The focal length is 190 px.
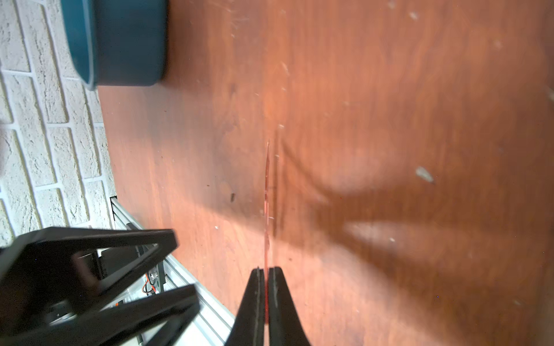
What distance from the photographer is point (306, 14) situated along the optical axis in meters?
0.099

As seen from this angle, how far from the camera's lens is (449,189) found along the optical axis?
73mm

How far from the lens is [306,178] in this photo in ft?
0.375

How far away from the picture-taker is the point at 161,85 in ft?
0.746

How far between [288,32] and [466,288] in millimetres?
135

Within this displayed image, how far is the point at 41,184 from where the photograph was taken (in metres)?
0.503

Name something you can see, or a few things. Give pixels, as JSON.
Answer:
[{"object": "clear set square", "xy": [267, 195]}]

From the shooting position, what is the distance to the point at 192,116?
0.191 m

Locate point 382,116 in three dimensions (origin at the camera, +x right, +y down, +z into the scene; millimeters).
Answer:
(49, -22, 84)

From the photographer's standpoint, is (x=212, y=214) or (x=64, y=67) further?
(x=64, y=67)

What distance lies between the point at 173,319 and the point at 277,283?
8.3cm

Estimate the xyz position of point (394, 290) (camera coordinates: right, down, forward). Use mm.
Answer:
(59, 53, 91)

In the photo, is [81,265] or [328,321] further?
[81,265]

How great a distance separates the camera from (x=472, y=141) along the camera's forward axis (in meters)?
0.067

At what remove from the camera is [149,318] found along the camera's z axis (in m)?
0.111

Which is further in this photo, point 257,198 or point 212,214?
point 212,214

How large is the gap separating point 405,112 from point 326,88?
3.7cm

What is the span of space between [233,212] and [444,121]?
0.146 m
